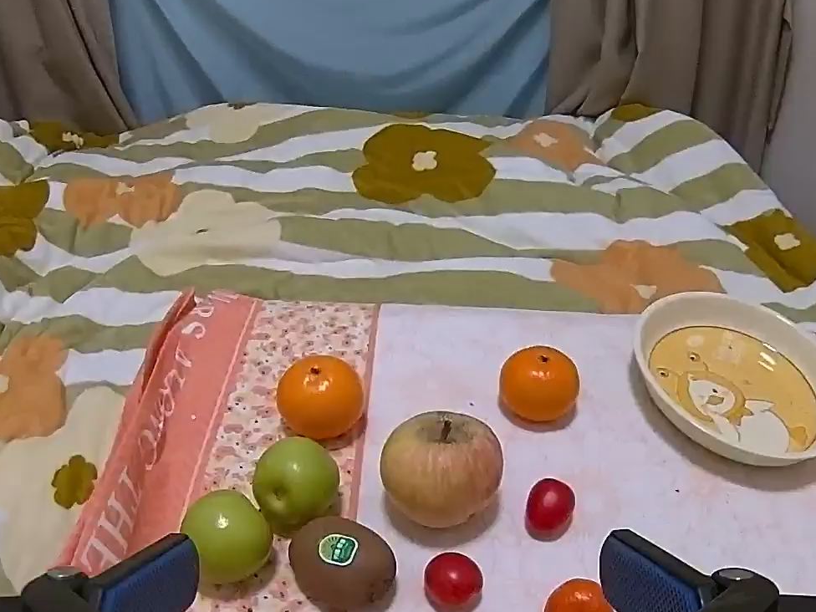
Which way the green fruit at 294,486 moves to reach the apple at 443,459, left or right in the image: right.
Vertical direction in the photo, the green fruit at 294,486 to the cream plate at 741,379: up.
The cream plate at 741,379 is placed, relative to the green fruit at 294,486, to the right in this shot.
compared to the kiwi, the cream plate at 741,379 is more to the right in this shot.
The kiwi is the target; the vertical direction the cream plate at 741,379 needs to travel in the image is down.
